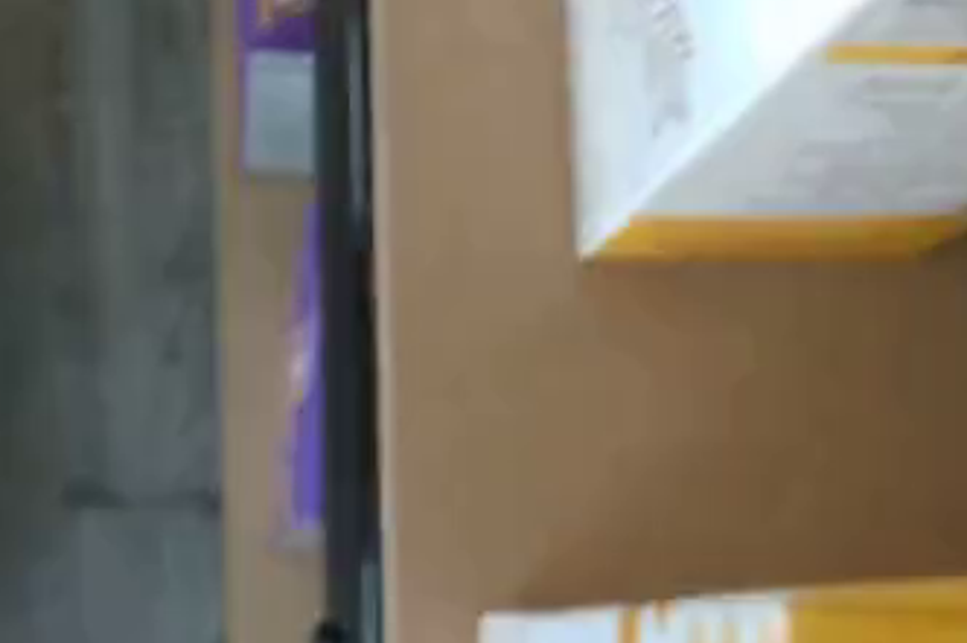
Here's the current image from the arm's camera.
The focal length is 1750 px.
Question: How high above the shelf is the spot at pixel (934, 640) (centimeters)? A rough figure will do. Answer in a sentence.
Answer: Its height is 13 centimeters.

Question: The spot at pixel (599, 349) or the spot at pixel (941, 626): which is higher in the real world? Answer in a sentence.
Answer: The spot at pixel (941, 626) is higher.

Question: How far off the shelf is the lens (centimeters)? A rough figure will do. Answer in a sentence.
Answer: The camera is at 25 centimeters.

